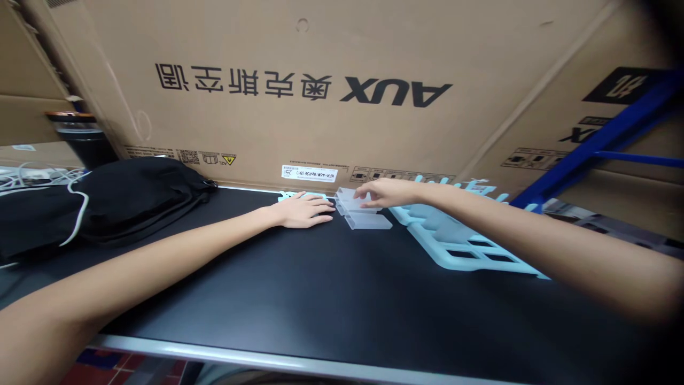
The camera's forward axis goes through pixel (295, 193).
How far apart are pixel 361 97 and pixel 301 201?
300 millimetres

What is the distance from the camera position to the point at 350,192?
16.76 inches

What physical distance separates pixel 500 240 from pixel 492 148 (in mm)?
333

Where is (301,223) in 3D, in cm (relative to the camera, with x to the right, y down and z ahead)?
(1.2, 7.7, 32.3)

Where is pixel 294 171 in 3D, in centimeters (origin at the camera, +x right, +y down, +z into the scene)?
(-0.2, -7.5, 44.7)

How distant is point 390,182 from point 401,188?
28 mm

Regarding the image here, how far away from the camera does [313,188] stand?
50.0 centimetres

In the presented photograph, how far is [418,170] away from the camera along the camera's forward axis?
1.388ft

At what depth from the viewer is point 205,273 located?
0.769 ft

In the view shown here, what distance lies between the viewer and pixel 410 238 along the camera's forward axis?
341 millimetres

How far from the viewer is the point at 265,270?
249 mm

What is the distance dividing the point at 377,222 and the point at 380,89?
344 mm

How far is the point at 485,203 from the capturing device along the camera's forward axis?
208 millimetres

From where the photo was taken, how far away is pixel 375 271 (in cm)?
26.4

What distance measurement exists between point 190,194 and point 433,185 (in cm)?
48.2

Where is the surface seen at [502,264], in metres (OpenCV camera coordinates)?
(0.324, 0.148, 0.265)

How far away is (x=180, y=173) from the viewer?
0.408 m
